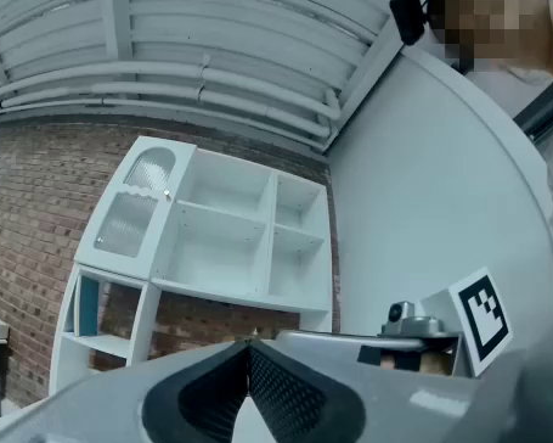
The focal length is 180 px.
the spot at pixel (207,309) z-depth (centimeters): 76
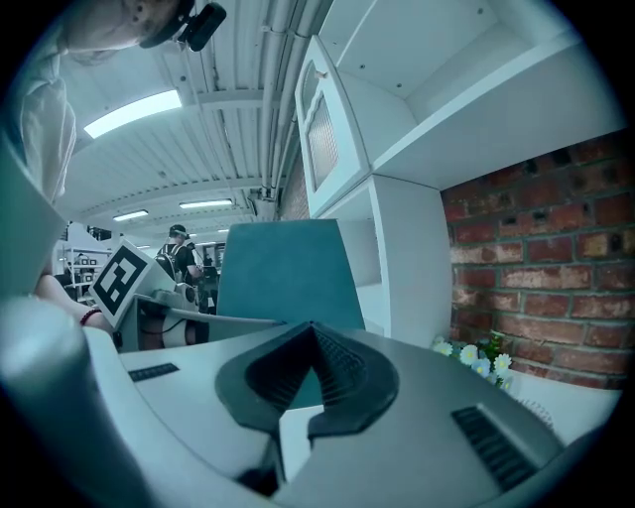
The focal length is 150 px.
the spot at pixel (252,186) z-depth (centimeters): 277
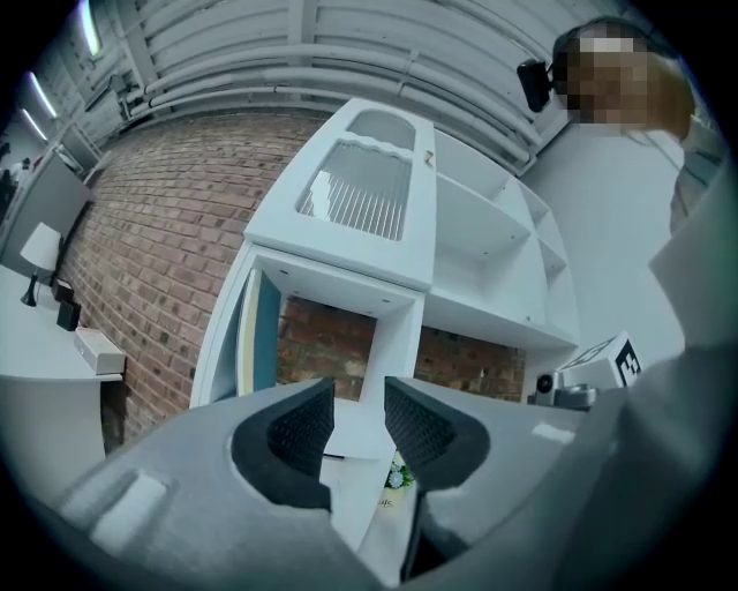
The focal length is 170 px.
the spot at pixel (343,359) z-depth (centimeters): 50
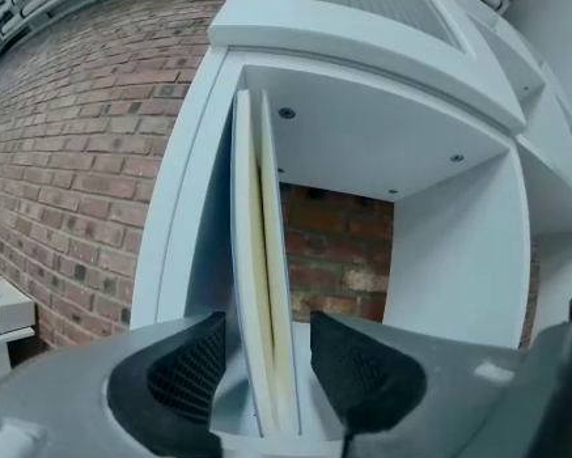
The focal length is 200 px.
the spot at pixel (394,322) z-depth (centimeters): 29
